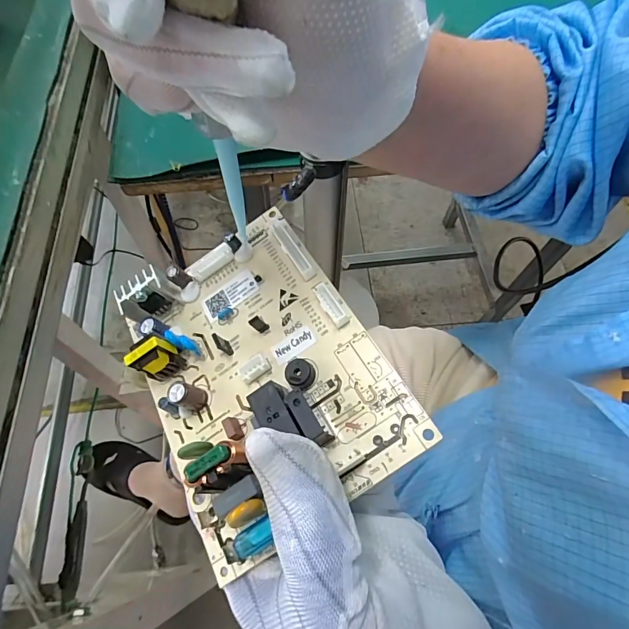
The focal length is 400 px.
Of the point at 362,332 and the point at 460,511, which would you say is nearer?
the point at 362,332

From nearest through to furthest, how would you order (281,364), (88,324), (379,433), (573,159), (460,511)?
(379,433), (281,364), (573,159), (460,511), (88,324)

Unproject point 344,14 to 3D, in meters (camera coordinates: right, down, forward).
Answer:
(0.009, -0.084, 0.112)

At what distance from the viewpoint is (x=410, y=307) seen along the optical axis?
1137 mm

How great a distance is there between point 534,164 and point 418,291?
942mm

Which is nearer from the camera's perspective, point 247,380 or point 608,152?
point 247,380

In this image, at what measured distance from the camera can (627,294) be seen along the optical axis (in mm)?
192

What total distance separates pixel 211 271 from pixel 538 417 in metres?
0.18

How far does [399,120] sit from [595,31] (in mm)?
156

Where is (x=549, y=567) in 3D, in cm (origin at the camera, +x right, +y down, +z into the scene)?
(10.7, 11.6, 18.4)

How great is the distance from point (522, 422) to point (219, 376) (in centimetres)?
15.7

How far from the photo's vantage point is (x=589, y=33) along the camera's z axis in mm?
220

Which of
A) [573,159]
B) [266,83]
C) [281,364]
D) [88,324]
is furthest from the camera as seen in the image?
[88,324]

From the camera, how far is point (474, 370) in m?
0.41

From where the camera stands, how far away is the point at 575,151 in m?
0.22

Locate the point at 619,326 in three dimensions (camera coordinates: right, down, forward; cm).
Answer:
(14.7, 0.6, 19.3)

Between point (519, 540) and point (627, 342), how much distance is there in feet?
0.36

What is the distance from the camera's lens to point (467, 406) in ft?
1.19

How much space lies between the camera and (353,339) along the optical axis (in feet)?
0.56

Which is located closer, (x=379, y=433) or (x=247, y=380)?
(x=379, y=433)

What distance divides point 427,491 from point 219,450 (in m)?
0.27

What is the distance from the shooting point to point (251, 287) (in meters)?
0.20

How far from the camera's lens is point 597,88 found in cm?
21.4
